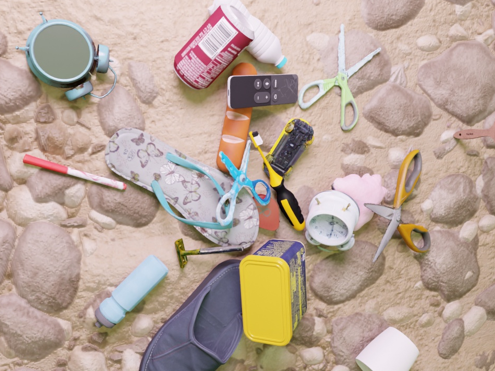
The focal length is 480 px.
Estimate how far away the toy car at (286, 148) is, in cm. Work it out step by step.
Edge pixels: (307, 122), (273, 169)
Physical span across the line of sight: about 9.2 cm
Apparent span = sqrt((307 - 273)^2 + (169 - 122)^2) = 58 px
Distance from the camera = focal length * physical span / apparent span = 480 * 9.2 / 58 = 76.1 cm
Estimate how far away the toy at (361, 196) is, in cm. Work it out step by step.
Edge pixels: (336, 178), (362, 226)
Physical span across the line of sight: about 9.3 cm
Apparent span = sqrt((362 - 336)^2 + (226 - 178)^2) = 55 px
Distance from the camera = focal length * physical span / apparent span = 480 * 9.3 / 55 = 81.2 cm
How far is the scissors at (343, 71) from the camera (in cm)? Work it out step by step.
Edge pixels: (344, 28), (298, 102)
Physical span across the line of sight: about 14.3 cm
Apparent span = sqrt((344 - 298)^2 + (102 - 28)^2) = 87 px
Distance from the camera = focal length * physical span / apparent span = 480 * 14.3 / 87 = 78.9 cm
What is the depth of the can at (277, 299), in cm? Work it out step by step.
Edge pixels: (271, 239), (275, 345)
Physical span across the line of sight: about 16.5 cm
Apparent span = sqrt((275 - 271)^2 + (345 - 239)^2) = 106 px
Distance from the camera = focal length * physical span / apparent span = 480 * 16.5 / 106 = 74.7 cm
